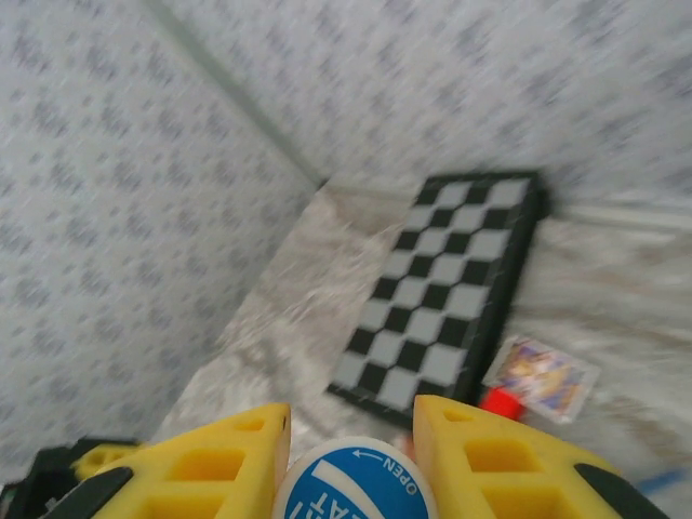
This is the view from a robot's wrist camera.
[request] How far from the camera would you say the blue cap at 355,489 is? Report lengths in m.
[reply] 0.072 m
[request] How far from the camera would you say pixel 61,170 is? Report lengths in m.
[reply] 0.639 m
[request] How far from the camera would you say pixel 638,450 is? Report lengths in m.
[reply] 0.361 m
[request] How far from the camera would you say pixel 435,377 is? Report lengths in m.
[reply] 0.461 m
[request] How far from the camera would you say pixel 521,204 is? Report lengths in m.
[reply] 0.521 m
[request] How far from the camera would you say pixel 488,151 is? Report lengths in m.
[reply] 0.561 m
